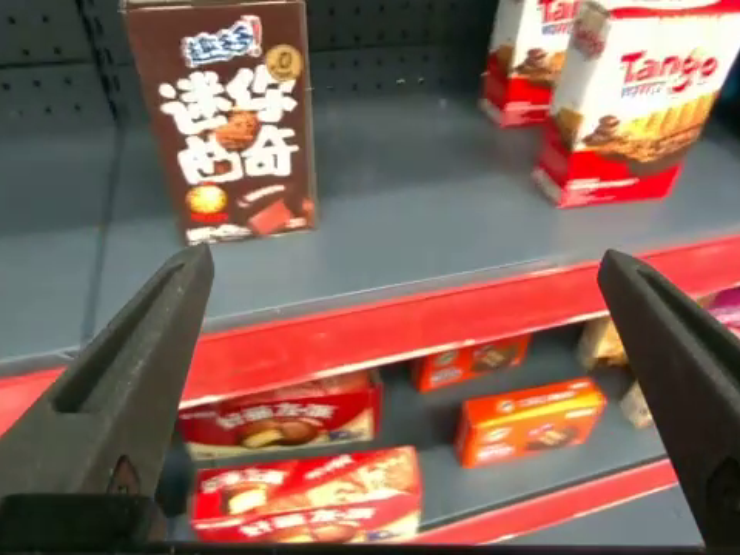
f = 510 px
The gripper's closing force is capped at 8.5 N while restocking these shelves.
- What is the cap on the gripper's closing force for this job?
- The closing force is capped at 8.5 N.
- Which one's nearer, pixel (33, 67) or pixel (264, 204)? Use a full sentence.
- From the camera's viewpoint, the closer of pixel (33, 67) and pixel (264, 204) is pixel (264, 204).
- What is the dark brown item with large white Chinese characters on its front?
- A box of packaged snacks
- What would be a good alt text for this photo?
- A two-fingered gripper faces store shelves with red edges that hold boxes of packaged snacks.
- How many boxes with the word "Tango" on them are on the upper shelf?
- Two boxes
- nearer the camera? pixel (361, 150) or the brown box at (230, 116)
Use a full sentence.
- Measured from the camera, the closer of pixel (361, 150) and the brown box at (230, 116) is the brown box at (230, 116).
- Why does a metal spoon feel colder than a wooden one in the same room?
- Metal conducts heat away from your hand faster than wood does, so it feels colder.
